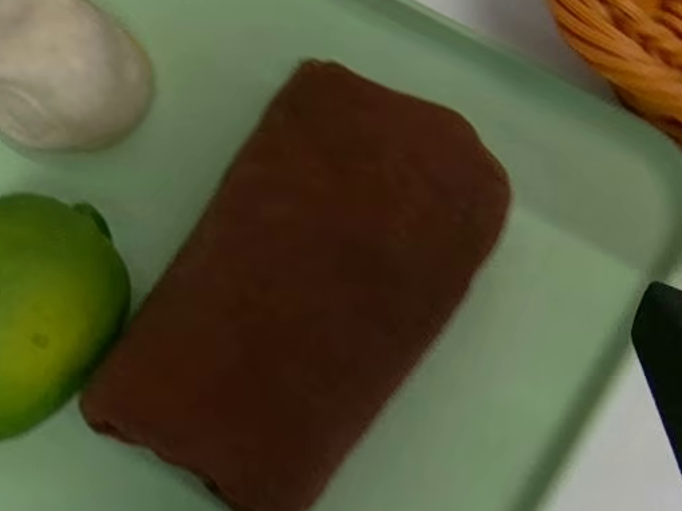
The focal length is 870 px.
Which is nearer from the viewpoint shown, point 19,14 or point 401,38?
point 19,14

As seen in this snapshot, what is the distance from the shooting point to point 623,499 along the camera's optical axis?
0.287 m

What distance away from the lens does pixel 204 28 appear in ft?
1.068

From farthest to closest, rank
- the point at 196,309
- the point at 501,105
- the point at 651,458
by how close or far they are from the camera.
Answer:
the point at 501,105 > the point at 651,458 > the point at 196,309

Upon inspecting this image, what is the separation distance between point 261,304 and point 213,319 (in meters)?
0.014

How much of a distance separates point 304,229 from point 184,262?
1.51 inches

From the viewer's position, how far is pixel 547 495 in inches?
11.05

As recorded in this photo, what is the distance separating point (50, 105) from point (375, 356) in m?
0.132

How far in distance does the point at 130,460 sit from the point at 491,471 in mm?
119

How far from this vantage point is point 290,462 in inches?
9.24

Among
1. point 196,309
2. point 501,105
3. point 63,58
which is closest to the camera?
point 196,309

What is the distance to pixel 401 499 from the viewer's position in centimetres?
28.1

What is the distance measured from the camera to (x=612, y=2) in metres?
0.236

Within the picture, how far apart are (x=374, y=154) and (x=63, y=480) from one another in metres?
0.146

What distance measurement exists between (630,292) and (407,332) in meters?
0.094

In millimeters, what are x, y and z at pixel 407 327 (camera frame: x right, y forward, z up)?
(18, 252, -21)

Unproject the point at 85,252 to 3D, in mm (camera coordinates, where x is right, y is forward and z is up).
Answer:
(-74, 245, 1)

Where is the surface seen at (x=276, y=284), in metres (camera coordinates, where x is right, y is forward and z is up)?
(-0.019, 0.242, -0.008)

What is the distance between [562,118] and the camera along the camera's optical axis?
0.322 m

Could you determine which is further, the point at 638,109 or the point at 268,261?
the point at 638,109

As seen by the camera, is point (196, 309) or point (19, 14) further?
point (19, 14)

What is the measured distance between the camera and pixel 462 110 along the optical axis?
321 millimetres

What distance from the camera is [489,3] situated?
1.103 ft
